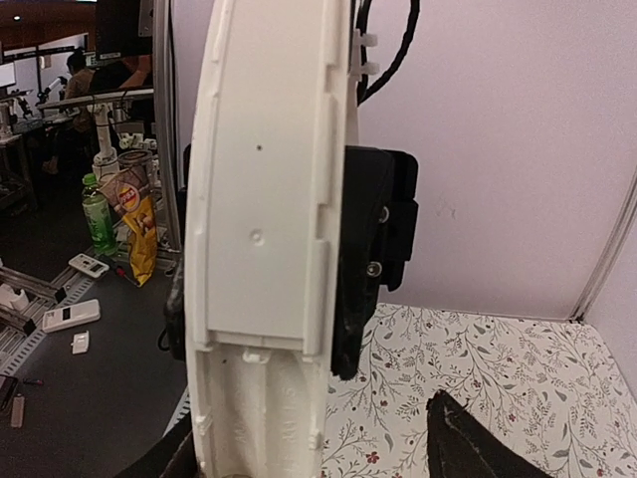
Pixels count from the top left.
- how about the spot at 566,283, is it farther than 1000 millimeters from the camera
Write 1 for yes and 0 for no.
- 0
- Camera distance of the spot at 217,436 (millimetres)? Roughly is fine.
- 66 millimeters.
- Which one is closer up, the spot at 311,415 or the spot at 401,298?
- The spot at 311,415.
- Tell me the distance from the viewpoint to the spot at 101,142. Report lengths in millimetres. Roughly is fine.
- 1017 millimeters.
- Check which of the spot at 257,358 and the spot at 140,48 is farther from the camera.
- The spot at 140,48.
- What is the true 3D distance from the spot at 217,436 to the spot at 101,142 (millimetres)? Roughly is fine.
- 1280 millimeters.
